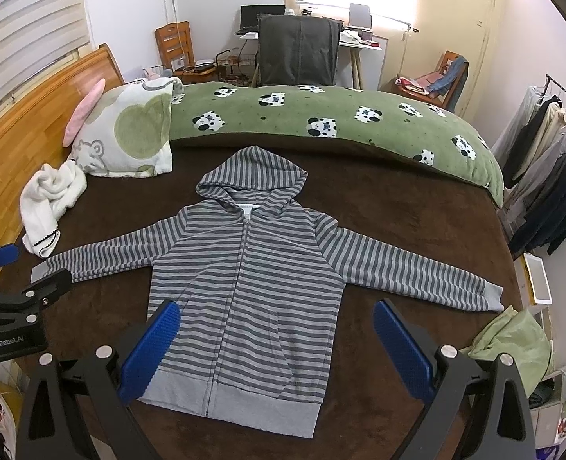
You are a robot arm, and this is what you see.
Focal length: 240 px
Find the distance between the spot at pixel (340, 68) and the camera. Report lengths in millimetres. Tell me briefly.

It's about 1634 mm away.

Give me the range from the camera to the spot at pixel (281, 196). Report lengths in millimetres. Tell me briefly.

661 mm, roughly.

Find the grey striped zip hoodie. Give the pixel, then the depth in millimetres. Write unknown for anything that's not in the picture.

(253, 284), 516 mm

